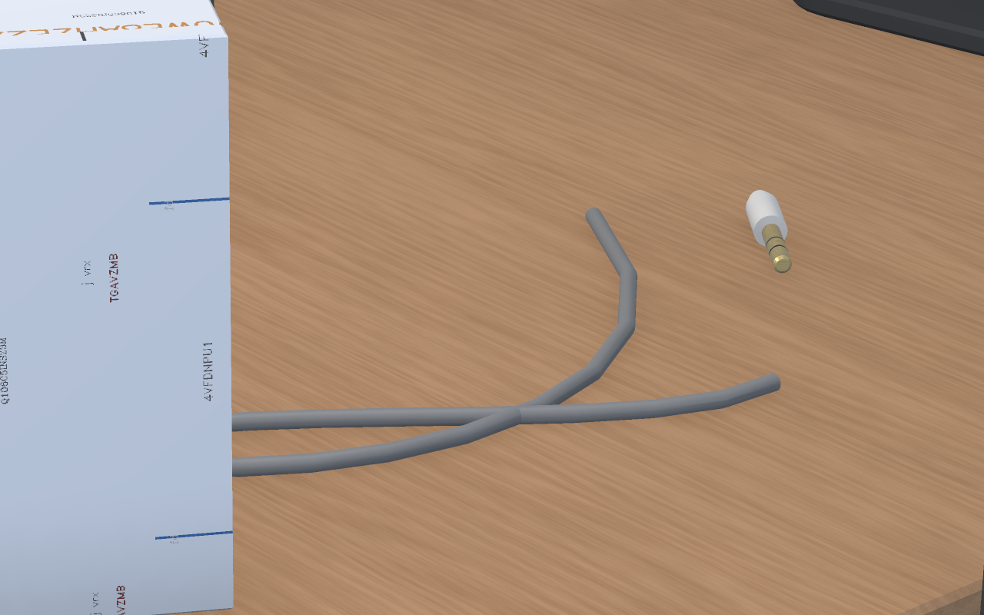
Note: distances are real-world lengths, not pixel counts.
Determine the distance from the point at (914, 8) to the point at (372, 463). A rough figure will do.
0.5m.
Where along the depth axis is the plug at (769, 227), counting from the camera? A rough figure will do.
1.3m.
Could you estimate how far the point at (45, 561) is from the camera? A rough figure will do.
1.0m.
Say the depth of the point at (83, 434). A rough figure will do.
1.0m.
farther from camera: the point at (914, 8) or the point at (597, 419)?
The point at (914, 8).
Would the point at (777, 201) be farther from the viewpoint than the point at (372, 463)?
Yes.
What's the depth of the point at (743, 28) in this frame? A rough figure will do.
1.5m.
